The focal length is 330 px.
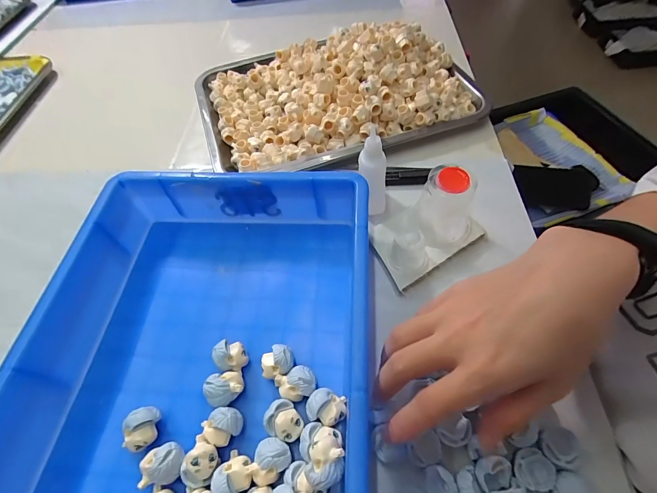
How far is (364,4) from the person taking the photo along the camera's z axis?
65.6cm

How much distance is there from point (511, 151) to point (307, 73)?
0.43m

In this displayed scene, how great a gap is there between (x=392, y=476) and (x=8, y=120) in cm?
64.2

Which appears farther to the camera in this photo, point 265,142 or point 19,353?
point 265,142

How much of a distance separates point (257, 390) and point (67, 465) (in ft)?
0.47

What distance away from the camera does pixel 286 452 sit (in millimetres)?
222

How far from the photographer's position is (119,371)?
0.28m

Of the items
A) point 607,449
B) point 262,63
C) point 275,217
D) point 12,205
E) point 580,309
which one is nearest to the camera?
point 580,309

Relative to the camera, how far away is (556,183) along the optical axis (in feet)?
1.94

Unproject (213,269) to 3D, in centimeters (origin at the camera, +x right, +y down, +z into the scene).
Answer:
(-11.2, 2.3, 32.4)

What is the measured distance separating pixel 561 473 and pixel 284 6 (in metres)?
0.76

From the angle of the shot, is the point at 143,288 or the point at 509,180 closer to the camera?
the point at 143,288

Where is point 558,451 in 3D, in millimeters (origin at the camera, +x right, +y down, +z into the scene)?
(152, 136, 221)

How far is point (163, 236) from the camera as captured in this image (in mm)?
353

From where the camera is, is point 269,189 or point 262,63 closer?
point 269,189

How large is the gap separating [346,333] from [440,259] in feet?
0.36

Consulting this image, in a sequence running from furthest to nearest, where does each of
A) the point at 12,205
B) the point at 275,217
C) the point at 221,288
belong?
the point at 12,205, the point at 275,217, the point at 221,288

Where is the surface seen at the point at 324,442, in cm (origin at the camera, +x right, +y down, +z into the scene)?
(-0.3, 12.0, 20.5)

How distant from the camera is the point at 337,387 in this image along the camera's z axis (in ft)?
0.85

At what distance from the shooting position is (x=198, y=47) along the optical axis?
686mm

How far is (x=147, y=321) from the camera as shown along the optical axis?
0.29m

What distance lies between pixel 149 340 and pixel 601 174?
74.5cm

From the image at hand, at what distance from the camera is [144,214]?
351mm
